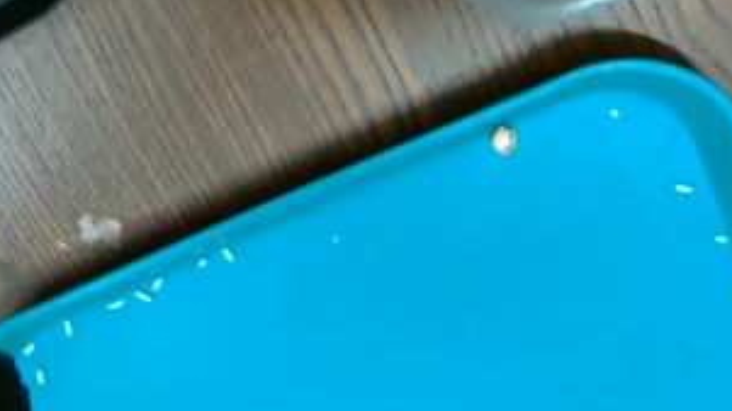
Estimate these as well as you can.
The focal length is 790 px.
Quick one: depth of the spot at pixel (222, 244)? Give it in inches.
11.1 inches.
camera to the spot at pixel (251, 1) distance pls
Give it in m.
0.252 meters.
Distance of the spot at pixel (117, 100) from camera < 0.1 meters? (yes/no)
No.
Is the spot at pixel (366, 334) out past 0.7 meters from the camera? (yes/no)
No.
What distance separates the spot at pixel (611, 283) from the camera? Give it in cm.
29.0 centimeters.
